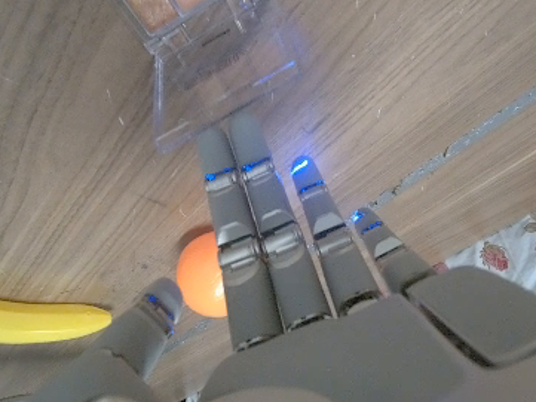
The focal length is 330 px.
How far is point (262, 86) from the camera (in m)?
0.214
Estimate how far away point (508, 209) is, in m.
0.464
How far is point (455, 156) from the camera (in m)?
0.332
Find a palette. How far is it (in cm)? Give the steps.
Pixel: (204, 15)
Edges: (147, 49), (271, 1)
Size in pixels = sqrt((271 - 147)^2 + (49 - 1)^2) = 133 px
Physical size ≈ 6.9 cm
Distance = focal length * physical size / size in pixels = 330 * 6.9 / 133 = 17.1 cm
